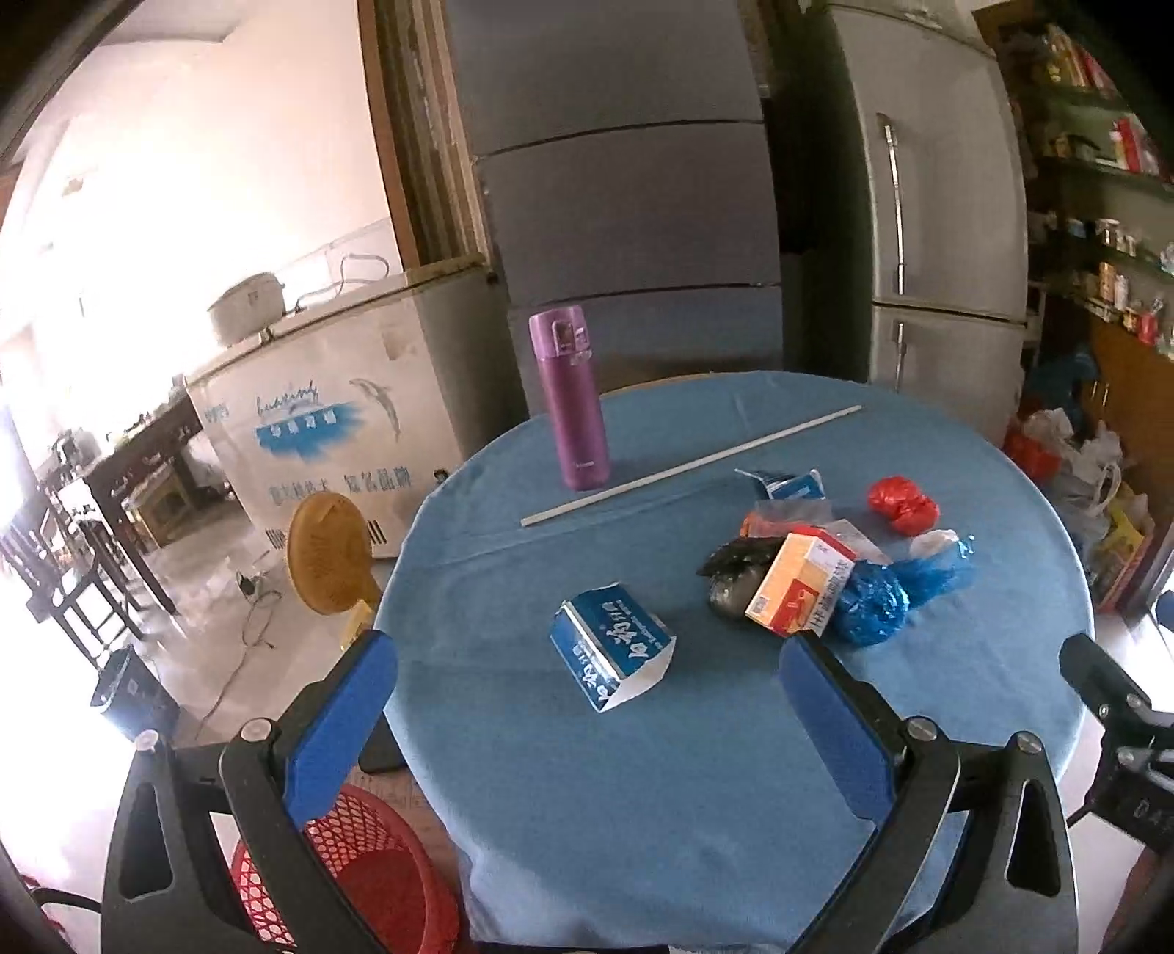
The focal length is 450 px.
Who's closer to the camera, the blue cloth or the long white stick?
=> the blue cloth
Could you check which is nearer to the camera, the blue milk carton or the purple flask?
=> the blue milk carton
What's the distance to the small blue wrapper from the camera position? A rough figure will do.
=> 478 millimeters
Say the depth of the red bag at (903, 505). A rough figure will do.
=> 400 millimeters
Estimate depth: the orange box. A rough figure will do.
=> 311 millimeters
